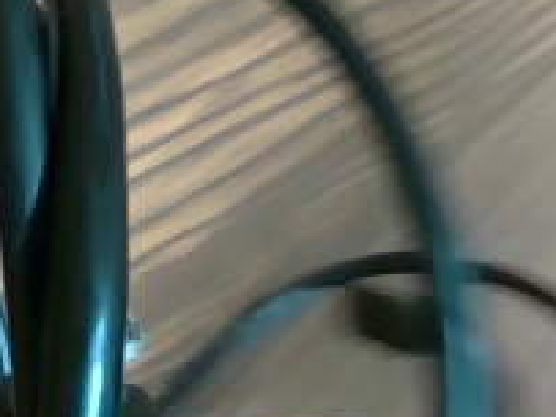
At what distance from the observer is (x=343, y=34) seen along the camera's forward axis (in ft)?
0.76

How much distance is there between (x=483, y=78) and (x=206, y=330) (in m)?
0.12

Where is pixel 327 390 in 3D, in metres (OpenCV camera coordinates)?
(0.011, 0.046, 0.240)

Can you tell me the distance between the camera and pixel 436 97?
262 mm

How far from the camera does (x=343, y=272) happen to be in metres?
0.24

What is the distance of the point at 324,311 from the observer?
0.24 meters

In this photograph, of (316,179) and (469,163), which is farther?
(469,163)

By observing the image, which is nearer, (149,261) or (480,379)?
(149,261)

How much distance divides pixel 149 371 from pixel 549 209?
165 mm

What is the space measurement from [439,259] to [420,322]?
0.061ft

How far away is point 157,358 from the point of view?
0.647ft

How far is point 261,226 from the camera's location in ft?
0.71

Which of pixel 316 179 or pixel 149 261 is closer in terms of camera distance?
pixel 149 261

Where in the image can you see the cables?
(80, 248)

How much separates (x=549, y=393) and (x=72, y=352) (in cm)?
27.1

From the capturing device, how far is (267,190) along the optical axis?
0.712 ft

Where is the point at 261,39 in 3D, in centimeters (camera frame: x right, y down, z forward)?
(-0.4, -4.0, 21.1)

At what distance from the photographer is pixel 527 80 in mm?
296
